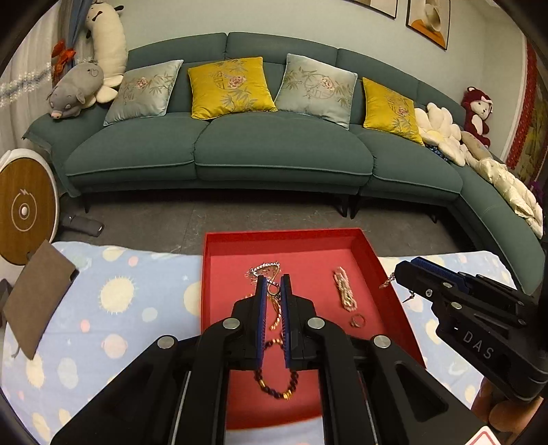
From the camera, how far is pixel (220, 353) (cm)? Reply in plain English.
6cm or so.
How far from the camera would you say pixel (198, 221) is (cm)? Reply in plain English.
91cm, roughly.
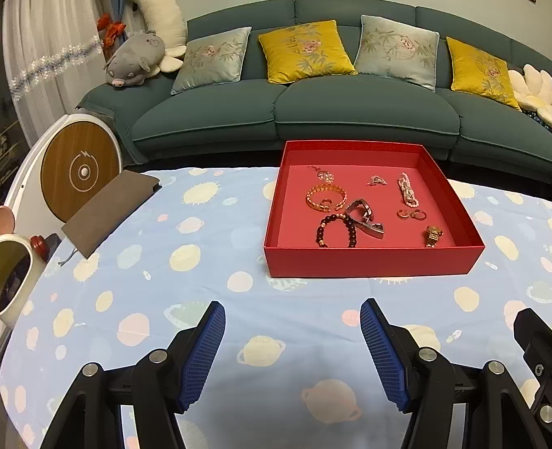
From the camera, how far is pixel (206, 267) (cm)? Reply in plain English.
29cm or so.
How far from the camera would you say pixel (452, 394) is (cm)? Reply in plain English.
5cm, roughly.
